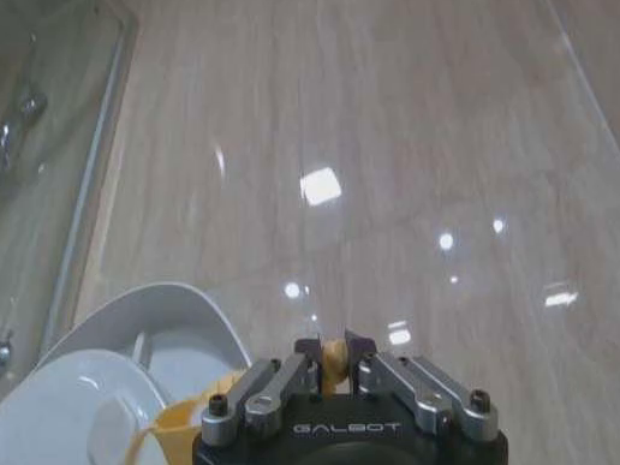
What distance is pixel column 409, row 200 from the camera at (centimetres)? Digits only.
63.7

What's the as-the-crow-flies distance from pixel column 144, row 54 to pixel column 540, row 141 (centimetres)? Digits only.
112.5

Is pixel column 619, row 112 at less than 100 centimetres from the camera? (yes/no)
Yes.

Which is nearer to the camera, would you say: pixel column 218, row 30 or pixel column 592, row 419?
pixel column 592, row 419

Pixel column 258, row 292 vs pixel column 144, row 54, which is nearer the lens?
pixel column 258, row 292

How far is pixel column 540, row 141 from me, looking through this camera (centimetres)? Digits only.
57.4

